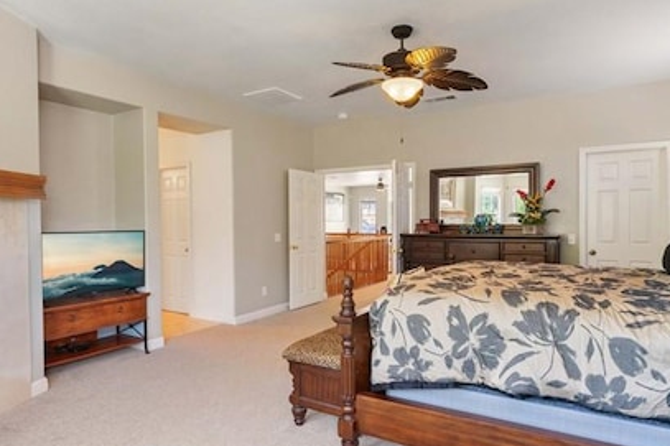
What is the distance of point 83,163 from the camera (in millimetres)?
4537

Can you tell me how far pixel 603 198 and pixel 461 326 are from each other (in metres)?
4.08

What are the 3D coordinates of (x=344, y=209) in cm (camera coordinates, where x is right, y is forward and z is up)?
(30, 1263, 35)

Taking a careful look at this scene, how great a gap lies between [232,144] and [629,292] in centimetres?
449

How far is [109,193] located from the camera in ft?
15.6

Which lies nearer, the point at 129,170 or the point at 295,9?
the point at 295,9

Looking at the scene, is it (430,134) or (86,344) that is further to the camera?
(430,134)

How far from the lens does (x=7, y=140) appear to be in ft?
10.4

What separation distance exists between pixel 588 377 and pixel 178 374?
10.2 feet

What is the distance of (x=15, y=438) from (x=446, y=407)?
8.27 feet

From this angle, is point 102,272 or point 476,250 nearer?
point 102,272

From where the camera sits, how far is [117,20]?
3347 millimetres

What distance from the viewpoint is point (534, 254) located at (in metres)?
5.13

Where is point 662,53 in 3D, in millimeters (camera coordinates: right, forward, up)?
(2969, 4013, 1527)

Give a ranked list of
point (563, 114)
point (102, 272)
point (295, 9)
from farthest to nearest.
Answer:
point (563, 114) > point (102, 272) > point (295, 9)

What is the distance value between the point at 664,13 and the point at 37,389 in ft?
17.7

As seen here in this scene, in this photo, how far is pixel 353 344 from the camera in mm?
2269

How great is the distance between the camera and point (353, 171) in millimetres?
6741

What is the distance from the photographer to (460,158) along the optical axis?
19.5ft

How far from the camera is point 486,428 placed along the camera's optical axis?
6.35 feet

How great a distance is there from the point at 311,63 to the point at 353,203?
8.55 m

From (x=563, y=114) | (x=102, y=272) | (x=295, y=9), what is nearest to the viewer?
(x=295, y=9)

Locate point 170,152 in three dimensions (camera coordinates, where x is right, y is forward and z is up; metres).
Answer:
(-2.25, 6.10, 0.96)
